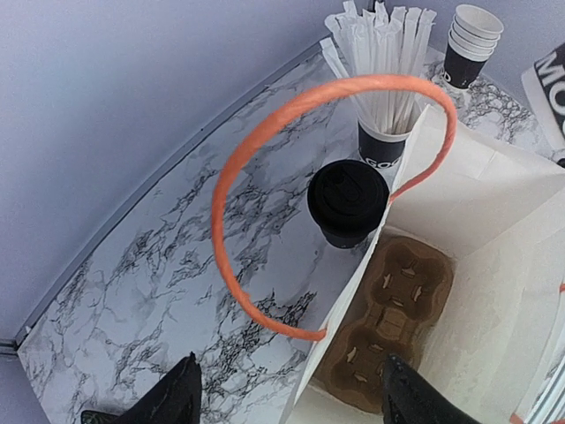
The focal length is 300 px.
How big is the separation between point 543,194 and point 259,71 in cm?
51.9

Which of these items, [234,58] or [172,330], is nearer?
[172,330]

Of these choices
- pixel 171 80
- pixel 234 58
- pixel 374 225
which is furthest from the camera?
pixel 234 58

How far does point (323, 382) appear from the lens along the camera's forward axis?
323 mm

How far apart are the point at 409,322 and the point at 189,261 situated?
32.0 cm

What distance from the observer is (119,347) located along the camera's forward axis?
39.1 cm

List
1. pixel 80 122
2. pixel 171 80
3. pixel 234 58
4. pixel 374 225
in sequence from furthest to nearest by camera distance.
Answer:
pixel 234 58
pixel 171 80
pixel 80 122
pixel 374 225

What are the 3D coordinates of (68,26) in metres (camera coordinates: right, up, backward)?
(-0.262, 0.229, -0.237)

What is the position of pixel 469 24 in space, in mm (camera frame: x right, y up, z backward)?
(285, 305, -341)

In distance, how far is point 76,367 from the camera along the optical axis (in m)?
0.384

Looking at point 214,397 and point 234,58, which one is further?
point 234,58

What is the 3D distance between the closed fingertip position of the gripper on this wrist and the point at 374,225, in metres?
0.219

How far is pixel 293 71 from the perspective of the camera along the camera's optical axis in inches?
21.34

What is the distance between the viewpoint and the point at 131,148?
0.437 meters

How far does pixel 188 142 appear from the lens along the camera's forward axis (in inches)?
20.09

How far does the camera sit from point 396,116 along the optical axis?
1.204 ft

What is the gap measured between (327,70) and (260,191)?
28.6 cm

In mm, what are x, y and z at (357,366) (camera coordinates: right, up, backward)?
(85, -179, -325)

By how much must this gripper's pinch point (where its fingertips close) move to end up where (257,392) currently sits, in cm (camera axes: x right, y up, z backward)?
(-4.2, -17.8, -25.6)

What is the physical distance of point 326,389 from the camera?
12.60 inches

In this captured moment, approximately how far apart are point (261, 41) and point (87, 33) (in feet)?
1.024

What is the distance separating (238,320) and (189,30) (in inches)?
16.82

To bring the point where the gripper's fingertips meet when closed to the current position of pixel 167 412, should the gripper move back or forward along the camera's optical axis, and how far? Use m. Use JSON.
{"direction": "back", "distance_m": 0.028}

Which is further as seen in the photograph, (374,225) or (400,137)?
(400,137)

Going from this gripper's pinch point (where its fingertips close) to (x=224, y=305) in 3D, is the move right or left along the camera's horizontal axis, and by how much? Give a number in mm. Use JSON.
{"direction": "left", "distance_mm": 89}

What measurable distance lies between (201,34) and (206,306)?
409 millimetres

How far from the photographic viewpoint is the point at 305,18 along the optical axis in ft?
1.666
